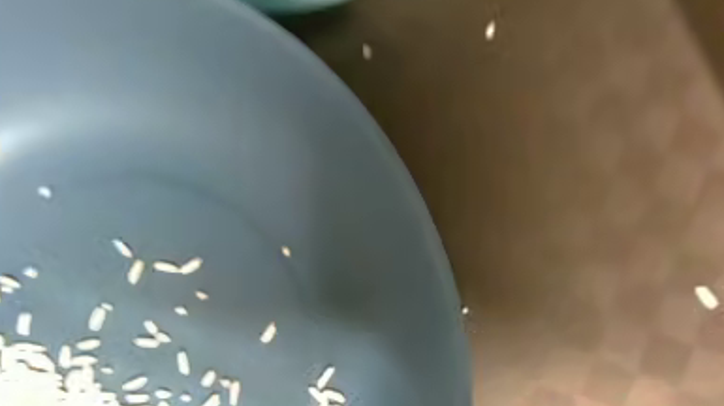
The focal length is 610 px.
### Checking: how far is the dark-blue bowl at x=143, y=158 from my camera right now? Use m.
0.186 m.

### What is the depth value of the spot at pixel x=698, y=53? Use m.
0.171 m.

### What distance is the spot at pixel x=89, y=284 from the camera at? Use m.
0.186 m.

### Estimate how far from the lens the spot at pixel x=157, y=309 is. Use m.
0.182 m.

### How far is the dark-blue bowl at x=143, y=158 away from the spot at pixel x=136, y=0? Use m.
0.046 m.

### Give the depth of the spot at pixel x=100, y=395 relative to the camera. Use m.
0.180 m.

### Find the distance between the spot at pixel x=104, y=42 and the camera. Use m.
0.170 m.

